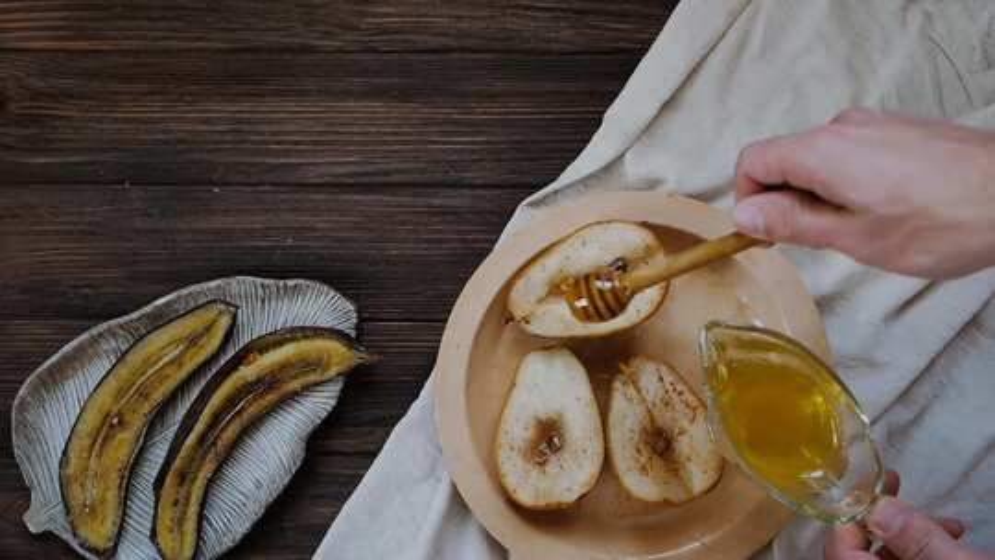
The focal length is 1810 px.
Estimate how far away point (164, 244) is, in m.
1.11
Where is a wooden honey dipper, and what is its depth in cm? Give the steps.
Position in the image: (629, 282)
Edges: (568, 303), (767, 242)
Apparent size = √((767 - 568)² + (303 - 242)²) = 208 px
Actual size ≈ 11.4 cm
Depth = focal length · actual size / apparent size = 1810 · 11.4 / 208 = 99.2 cm
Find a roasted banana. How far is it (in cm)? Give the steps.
Position in the image: (129, 419)
Edges: (70, 525), (212, 301)
Apparent size = √((212 - 70)² + (525 - 301)²) = 265 px
Actual size ≈ 15.7 cm
Depth = focal length · actual size / apparent size = 1810 · 15.7 / 265 = 107.2 cm
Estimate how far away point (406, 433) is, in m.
1.05
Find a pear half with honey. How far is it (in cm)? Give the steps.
Position in the image: (550, 433)
Edges: (544, 509), (555, 349)
Apparent size = √((555 - 544)² + (509 - 349)²) = 160 px
Actual size ≈ 9.0 cm
Depth = focal length · actual size / apparent size = 1810 · 9.0 / 160 = 101.8 cm
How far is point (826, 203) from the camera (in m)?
0.88
